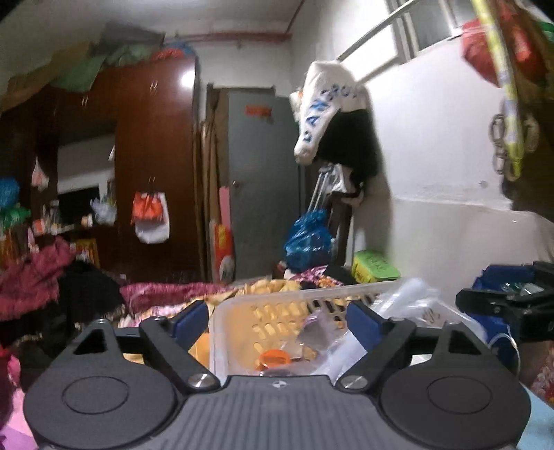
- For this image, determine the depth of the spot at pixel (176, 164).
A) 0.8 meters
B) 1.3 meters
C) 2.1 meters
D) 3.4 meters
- C
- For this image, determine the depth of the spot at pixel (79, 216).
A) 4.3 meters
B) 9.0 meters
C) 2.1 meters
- C
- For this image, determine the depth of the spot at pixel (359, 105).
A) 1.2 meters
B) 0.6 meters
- A
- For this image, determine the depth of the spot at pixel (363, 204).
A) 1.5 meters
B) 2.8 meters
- A
